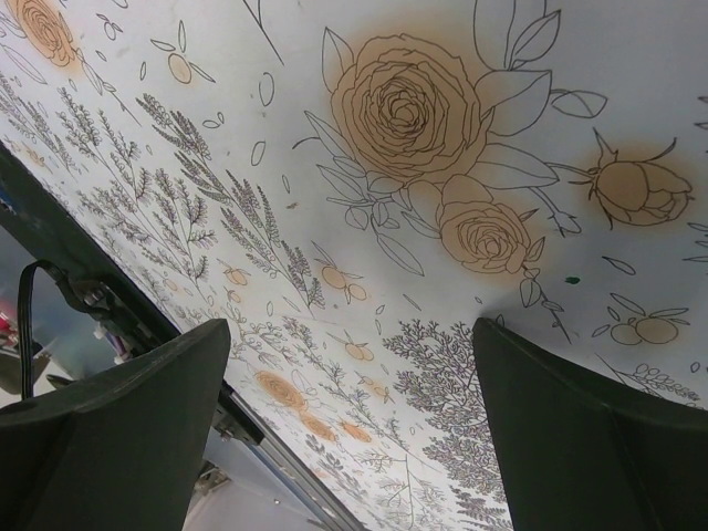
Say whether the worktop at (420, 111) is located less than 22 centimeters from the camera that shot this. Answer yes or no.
Yes.

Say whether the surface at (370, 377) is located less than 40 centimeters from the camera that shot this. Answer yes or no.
Yes.

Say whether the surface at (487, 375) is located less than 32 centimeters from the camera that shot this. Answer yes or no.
Yes.

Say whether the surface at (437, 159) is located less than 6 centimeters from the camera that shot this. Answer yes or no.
No.

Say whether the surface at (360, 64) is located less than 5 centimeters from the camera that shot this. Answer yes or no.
No.

